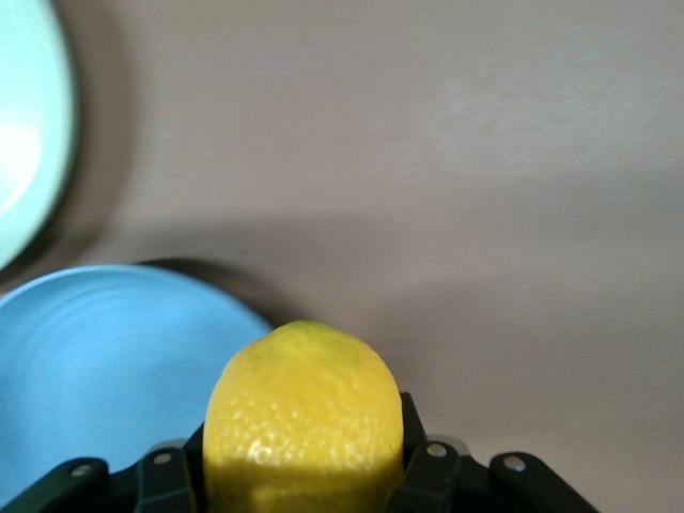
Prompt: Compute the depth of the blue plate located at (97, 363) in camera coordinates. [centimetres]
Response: 21.2 cm

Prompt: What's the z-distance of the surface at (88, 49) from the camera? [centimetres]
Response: 19.5 cm

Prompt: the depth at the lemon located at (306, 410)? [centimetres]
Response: 10.3 cm

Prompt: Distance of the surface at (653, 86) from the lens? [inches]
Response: 7.2 in

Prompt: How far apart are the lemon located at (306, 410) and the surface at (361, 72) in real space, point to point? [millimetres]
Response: 152 mm

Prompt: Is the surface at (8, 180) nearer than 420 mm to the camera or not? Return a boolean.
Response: true

